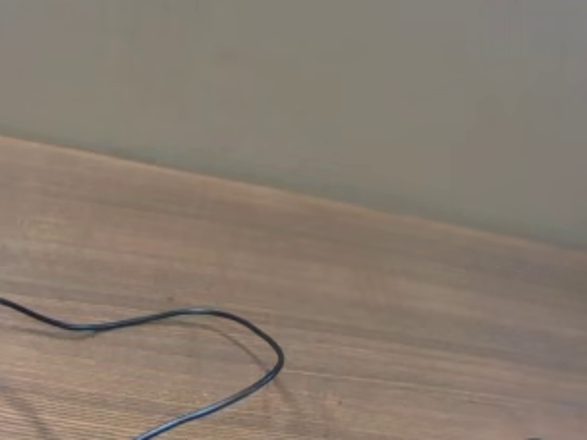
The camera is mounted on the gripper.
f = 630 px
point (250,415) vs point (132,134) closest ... Point (250,415)
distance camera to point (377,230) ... 61.8 cm
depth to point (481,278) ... 58.6 cm
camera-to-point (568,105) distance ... 65.1 cm
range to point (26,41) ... 55.4 cm
